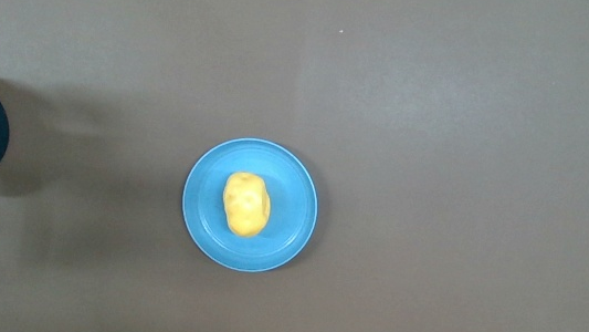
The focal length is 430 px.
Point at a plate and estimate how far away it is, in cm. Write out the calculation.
Location: (286, 234)
Endpoints: (182, 205), (316, 205)
Size in the image = 316 - 182 = 134 px
Real size: about 19.8 cm
Distance from the camera = focal length * real size / size in the image = 430 * 19.8 / 134 = 63.5 cm
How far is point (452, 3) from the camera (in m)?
0.600
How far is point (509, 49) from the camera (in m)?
0.607
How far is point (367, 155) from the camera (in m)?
0.636
